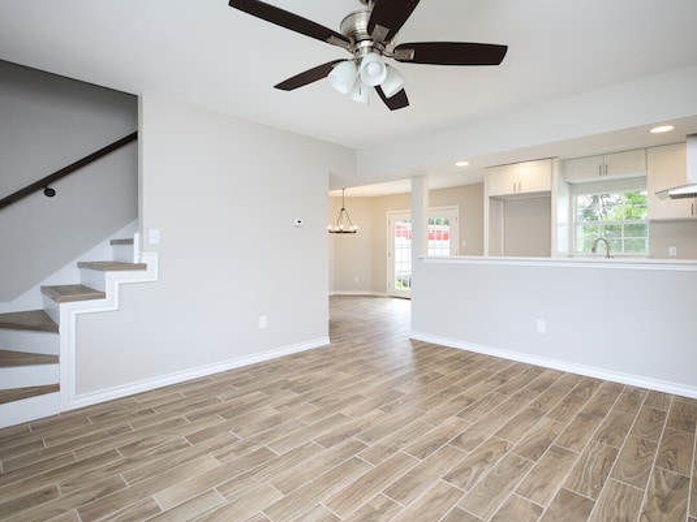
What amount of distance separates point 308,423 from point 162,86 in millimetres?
2823

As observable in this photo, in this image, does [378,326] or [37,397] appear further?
[378,326]

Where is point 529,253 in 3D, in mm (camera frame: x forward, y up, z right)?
(5351, 121, 2804)

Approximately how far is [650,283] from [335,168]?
11.3ft

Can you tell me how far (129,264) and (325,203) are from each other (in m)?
2.18

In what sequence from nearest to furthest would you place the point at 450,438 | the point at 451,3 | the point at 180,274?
the point at 451,3 → the point at 450,438 → the point at 180,274

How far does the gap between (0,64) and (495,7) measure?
406 cm

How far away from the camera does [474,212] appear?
692 cm

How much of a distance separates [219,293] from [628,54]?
12.4 ft

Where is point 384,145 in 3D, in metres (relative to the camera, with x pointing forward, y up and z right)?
(4.44, 1.47, 0.47)

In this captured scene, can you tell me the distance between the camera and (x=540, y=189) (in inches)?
181

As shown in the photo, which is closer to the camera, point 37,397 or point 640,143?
point 37,397

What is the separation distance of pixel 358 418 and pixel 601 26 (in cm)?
289

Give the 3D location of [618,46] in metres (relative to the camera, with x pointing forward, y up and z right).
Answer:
(2.21, 1.40, 1.76)

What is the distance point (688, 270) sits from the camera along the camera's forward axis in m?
2.72

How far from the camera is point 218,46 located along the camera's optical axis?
2.32m

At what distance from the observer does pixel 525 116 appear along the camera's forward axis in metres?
3.26

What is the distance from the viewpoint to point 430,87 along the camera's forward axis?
9.26 ft

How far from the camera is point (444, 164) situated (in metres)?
4.03

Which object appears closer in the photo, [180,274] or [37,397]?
[37,397]

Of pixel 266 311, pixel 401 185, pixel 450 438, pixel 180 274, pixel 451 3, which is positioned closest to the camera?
pixel 451 3

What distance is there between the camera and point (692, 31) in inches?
80.2

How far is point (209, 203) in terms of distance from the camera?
3401 mm
